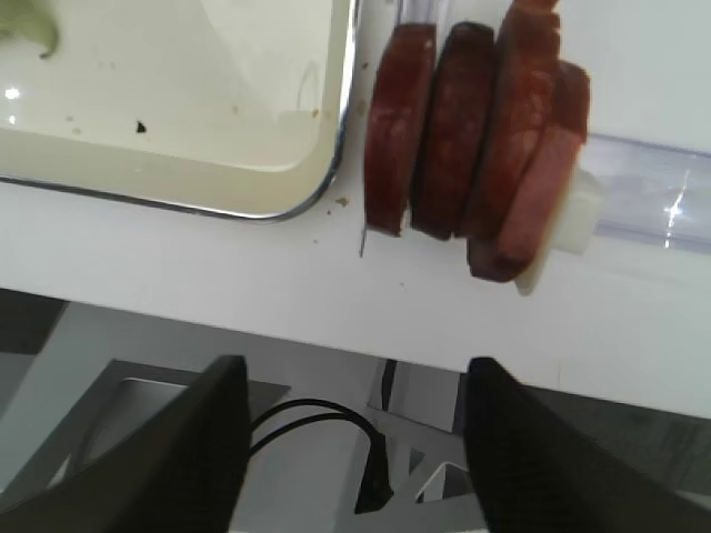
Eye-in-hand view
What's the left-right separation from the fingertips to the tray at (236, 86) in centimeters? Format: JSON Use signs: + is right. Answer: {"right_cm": -4.1}
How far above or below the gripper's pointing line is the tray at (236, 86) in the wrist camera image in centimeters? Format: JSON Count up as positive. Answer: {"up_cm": 5.8}
